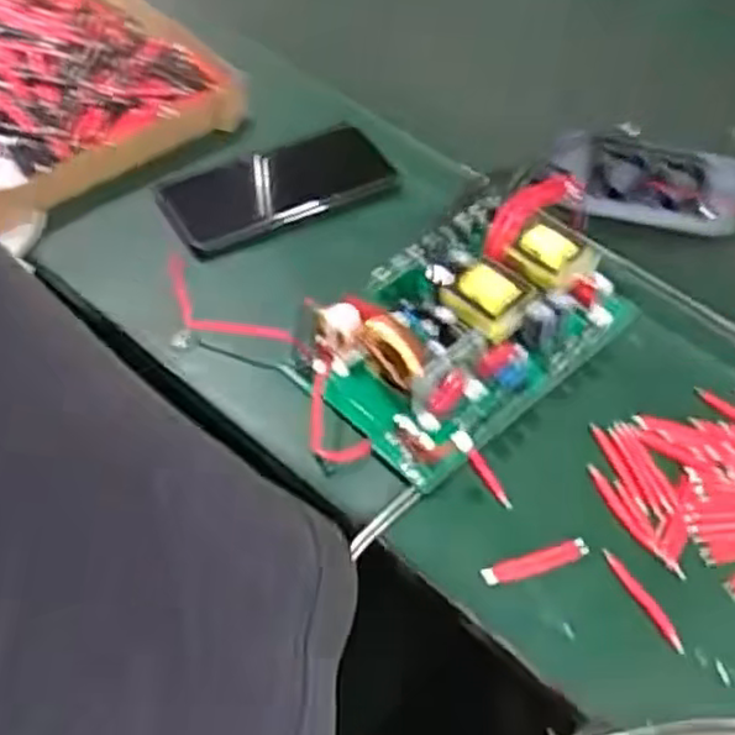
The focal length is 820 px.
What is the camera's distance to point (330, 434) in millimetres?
507

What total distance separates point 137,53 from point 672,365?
1.582 ft

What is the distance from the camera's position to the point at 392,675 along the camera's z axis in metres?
0.795

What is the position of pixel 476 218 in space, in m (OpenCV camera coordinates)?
(0.078, -0.106, 0.585)

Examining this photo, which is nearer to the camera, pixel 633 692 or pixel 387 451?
pixel 633 692

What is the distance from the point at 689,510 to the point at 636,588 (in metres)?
0.061

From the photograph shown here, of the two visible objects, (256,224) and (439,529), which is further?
(256,224)

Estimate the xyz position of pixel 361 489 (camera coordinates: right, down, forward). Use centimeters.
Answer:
(-0.3, 6.9, 46.4)

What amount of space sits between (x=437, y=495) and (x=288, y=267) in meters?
0.220

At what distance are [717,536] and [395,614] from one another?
1.415ft

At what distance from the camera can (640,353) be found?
53.4 cm

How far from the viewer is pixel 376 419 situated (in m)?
0.486

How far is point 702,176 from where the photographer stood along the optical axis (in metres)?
0.596

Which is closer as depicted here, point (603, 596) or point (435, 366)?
point (603, 596)

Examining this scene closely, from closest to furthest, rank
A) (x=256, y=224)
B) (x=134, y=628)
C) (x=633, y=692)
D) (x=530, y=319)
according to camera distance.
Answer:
(x=134, y=628) → (x=633, y=692) → (x=530, y=319) → (x=256, y=224)

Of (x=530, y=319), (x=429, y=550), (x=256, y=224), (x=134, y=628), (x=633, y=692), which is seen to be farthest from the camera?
(x=256, y=224)

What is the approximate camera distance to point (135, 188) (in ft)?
1.984

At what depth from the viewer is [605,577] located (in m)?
0.432

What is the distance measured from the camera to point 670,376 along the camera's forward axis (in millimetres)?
521

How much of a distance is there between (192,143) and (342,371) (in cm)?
24.5

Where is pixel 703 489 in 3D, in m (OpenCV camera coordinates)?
(0.194, 0.070, 0.464)

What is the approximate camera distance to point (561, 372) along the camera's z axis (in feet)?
1.636

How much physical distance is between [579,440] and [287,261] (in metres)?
0.247
